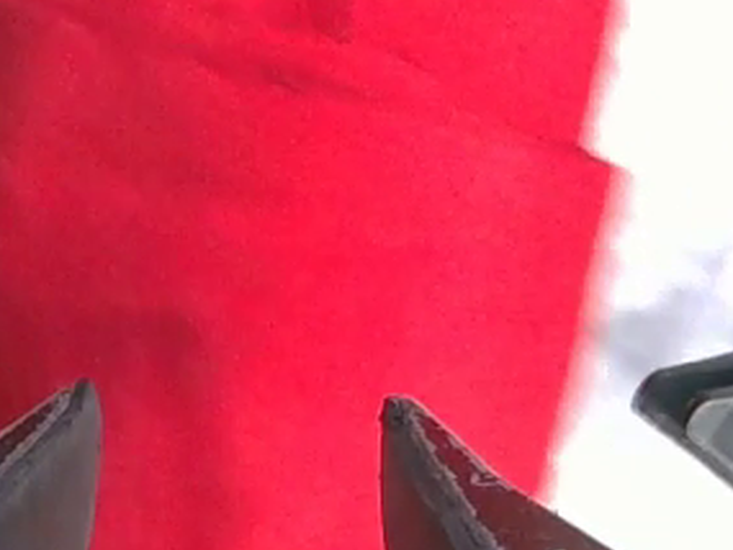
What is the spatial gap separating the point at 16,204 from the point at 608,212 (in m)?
0.199

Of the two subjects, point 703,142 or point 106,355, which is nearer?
point 106,355

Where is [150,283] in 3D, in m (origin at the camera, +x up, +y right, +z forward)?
(-0.002, -0.046, 0.211)

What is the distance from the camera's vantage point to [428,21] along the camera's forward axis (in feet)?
0.832

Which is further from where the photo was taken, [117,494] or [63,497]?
[117,494]

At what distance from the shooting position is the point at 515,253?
28.9cm

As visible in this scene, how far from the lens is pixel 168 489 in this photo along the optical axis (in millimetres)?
223

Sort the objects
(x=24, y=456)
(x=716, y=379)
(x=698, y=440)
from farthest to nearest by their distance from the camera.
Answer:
1. (x=716, y=379)
2. (x=698, y=440)
3. (x=24, y=456)

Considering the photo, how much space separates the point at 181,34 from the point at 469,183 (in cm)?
9.6

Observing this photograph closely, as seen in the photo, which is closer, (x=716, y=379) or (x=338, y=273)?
(x=338, y=273)

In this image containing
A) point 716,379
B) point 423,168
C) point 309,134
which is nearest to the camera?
point 309,134

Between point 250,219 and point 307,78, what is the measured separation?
0.114 ft

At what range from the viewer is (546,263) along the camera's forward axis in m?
0.301

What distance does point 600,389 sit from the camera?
0.377 meters

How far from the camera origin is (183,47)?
0.673ft

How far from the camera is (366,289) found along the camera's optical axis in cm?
25.3

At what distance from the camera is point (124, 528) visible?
0.714 feet

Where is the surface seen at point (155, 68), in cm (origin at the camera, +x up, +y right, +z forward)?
(4.2, -4.3, 20.2)

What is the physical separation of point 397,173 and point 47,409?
138 mm

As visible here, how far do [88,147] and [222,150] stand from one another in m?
0.031

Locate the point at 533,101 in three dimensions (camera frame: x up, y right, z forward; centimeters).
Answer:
(4.9, 4.6, 29.0)

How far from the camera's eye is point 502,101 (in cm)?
27.9

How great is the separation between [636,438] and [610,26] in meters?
0.168
